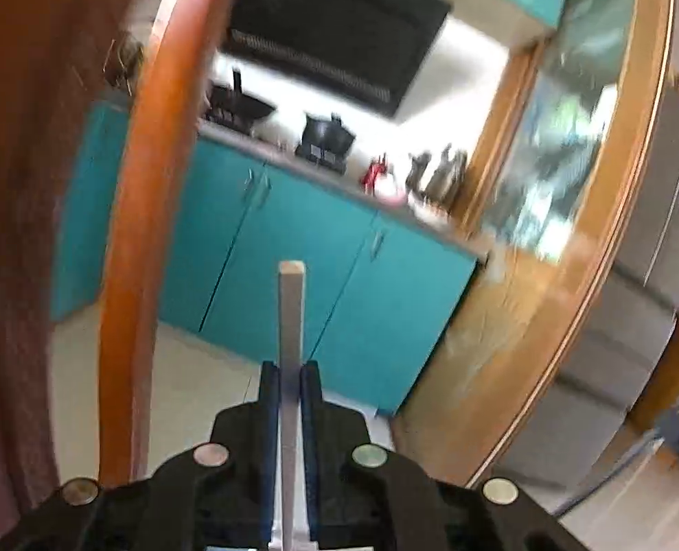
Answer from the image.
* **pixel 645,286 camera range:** 1.491 m
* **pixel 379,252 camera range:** 1.516 m
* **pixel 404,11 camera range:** 1.466 m
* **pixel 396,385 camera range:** 1.662 m
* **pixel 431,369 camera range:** 1.636 m
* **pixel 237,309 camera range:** 1.497 m
